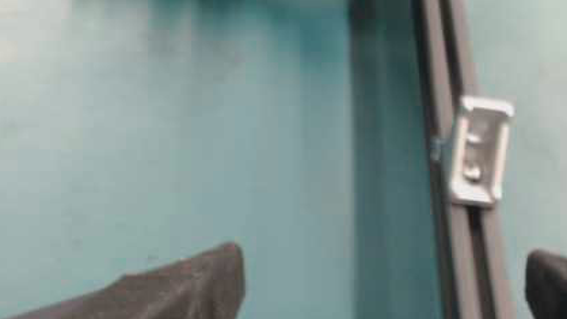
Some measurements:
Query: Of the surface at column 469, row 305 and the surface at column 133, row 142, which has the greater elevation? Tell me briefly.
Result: It's the surface at column 469, row 305.
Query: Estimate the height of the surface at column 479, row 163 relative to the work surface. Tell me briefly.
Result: It's 4.0 cm up.
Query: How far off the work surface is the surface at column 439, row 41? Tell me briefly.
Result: It's 3.3 cm up.
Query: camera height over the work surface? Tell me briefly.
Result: The camera is at 25.4 cm.
